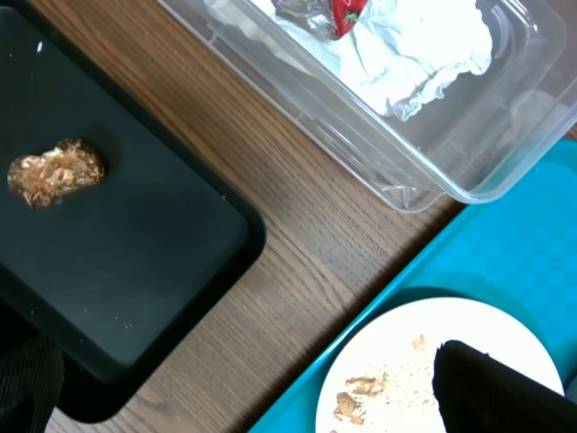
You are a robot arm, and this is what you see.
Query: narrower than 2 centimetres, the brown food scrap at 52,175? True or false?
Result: false
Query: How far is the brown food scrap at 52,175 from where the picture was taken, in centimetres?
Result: 27.2 centimetres
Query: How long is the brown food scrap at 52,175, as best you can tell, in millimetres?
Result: 66 millimetres
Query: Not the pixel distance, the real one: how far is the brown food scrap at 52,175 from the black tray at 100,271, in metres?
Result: 0.079 metres
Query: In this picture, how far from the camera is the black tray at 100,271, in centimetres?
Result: 29.6 centimetres
